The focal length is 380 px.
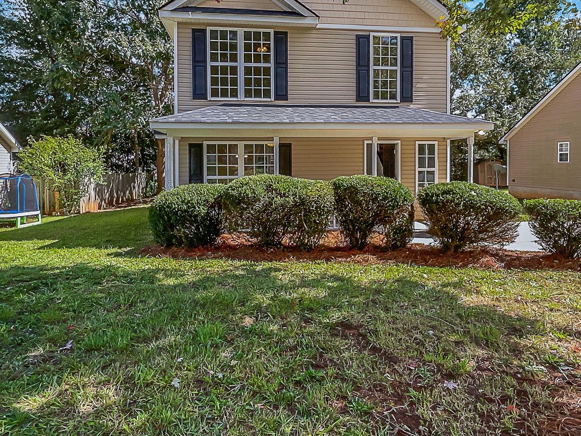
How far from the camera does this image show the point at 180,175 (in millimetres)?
10915

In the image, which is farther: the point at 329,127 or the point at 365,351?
the point at 329,127

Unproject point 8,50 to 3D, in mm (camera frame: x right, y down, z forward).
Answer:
(-14475, -8728, 19731)

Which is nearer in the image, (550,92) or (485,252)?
(485,252)

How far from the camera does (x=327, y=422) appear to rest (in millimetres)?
2270

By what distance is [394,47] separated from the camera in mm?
11113

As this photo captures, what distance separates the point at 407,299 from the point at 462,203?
9.16ft

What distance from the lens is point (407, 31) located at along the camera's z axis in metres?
11.0

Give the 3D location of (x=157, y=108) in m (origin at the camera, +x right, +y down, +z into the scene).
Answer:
(-6.52, -5.50, 18.69)

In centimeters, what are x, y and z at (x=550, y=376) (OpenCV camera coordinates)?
(186, 111, 268)

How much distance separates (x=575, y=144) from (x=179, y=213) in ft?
59.7

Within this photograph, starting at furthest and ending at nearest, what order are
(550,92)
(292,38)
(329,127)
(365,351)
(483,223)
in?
(550,92) → (292,38) → (329,127) → (483,223) → (365,351)

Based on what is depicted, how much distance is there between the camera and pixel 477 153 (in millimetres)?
23024

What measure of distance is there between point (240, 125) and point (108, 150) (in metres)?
14.8

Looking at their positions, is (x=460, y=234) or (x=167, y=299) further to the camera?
(x=460, y=234)

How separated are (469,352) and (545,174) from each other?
63.1 ft

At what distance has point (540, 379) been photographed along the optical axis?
104 inches

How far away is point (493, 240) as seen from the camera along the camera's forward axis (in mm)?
6452

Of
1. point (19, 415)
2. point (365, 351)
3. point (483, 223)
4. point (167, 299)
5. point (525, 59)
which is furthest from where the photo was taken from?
point (525, 59)

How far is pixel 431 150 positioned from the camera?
1141 cm

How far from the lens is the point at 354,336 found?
337 cm

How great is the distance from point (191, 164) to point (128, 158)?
1360 centimetres

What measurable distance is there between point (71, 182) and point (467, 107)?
72.2 ft
